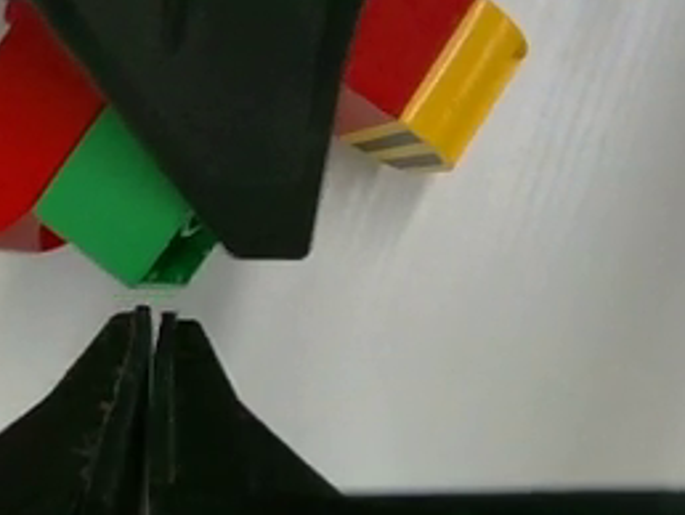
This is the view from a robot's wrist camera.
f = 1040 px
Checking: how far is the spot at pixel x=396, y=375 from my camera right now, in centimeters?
28.2 centimeters.

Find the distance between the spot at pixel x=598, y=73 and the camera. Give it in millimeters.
288 millimeters.

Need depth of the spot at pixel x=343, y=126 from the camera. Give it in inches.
9.8 inches.

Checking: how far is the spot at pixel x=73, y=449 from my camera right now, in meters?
0.092 meters.

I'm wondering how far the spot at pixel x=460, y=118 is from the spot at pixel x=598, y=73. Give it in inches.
3.2 inches.

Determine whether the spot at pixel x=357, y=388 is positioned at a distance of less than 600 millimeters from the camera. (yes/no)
Yes.

